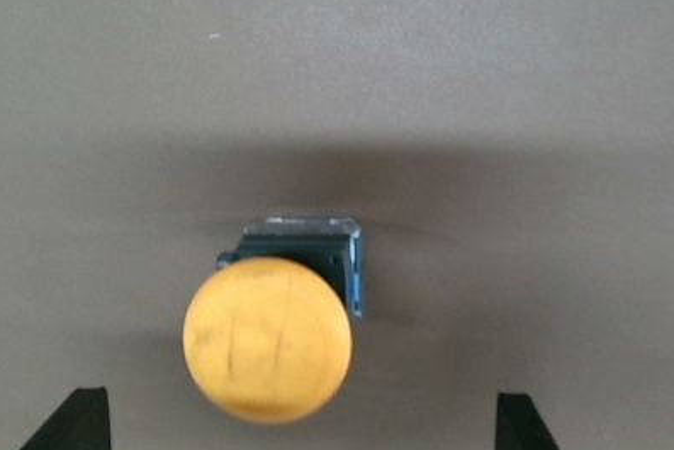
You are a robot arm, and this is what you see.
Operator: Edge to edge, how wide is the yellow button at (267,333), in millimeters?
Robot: 38 millimeters
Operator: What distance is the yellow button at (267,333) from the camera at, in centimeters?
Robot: 14.6 centimeters
